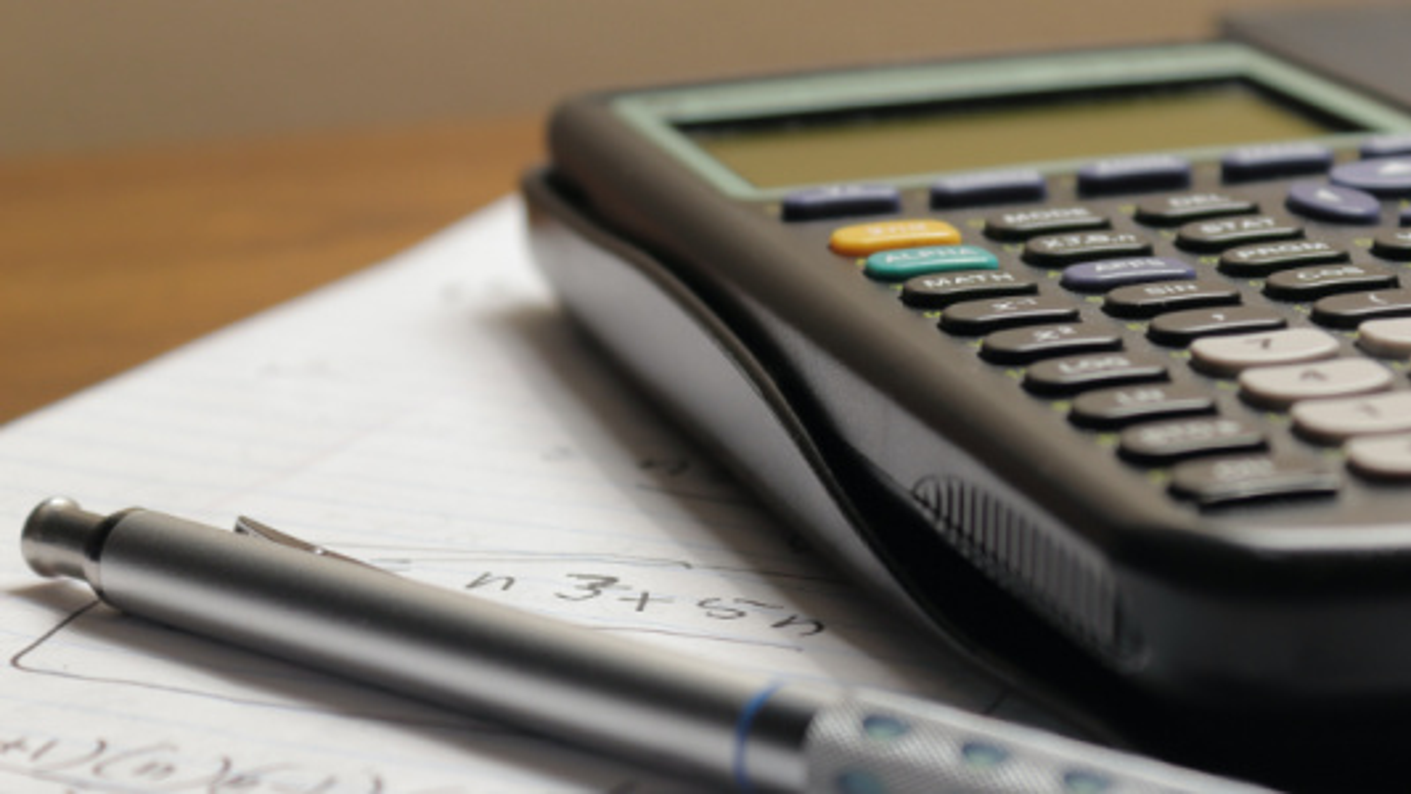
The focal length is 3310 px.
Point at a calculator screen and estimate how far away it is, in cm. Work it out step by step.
Location: (1007, 133)
Edges: (694, 144), (1362, 128)
Size in pixels = sqrt((1362 - 694)^2 + (144 - 128)^2) = 668 px
True size: about 5.9 cm
Distance from the camera = focal length * true size / size in pixels = 3310 * 5.9 / 668 = 29.2 cm
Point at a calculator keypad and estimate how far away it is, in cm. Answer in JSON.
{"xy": [1372, 316], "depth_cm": 22.6}
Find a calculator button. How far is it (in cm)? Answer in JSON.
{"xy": [1248, 480], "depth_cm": 19.6}
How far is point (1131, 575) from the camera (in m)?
0.192
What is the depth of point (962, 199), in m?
0.259
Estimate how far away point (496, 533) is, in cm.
24.7
